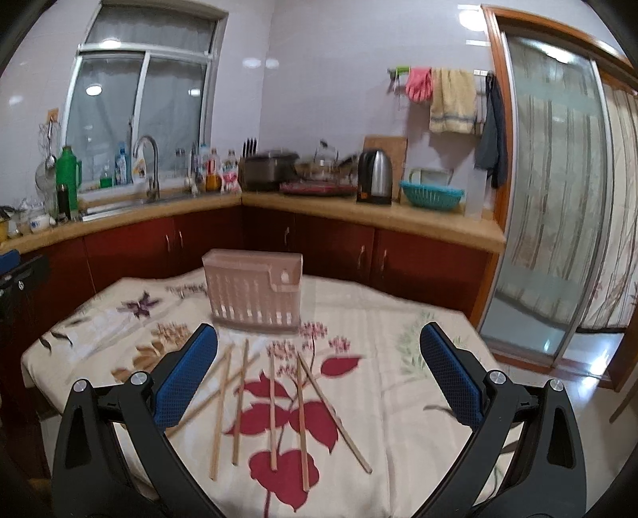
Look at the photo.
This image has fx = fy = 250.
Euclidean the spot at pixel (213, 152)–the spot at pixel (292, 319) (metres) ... 1.346
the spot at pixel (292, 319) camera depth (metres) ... 0.463
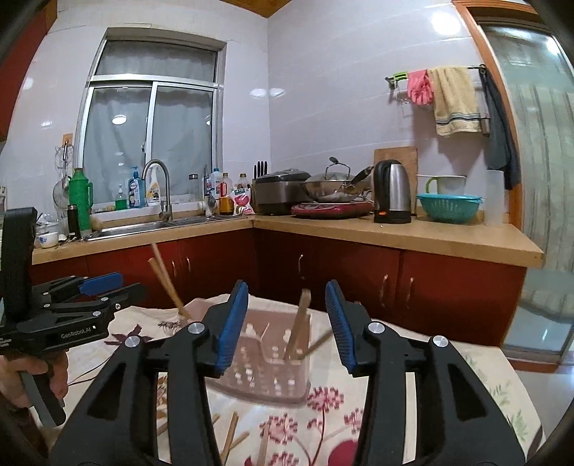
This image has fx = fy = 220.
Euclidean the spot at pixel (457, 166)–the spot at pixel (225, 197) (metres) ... 1.338
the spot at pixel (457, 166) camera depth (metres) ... 0.798
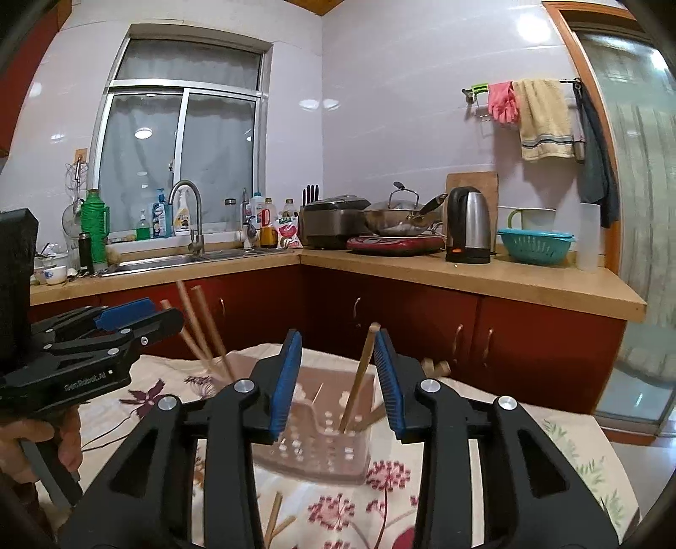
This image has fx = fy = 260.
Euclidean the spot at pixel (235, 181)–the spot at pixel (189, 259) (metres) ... 0.806
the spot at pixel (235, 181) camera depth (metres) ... 1.554
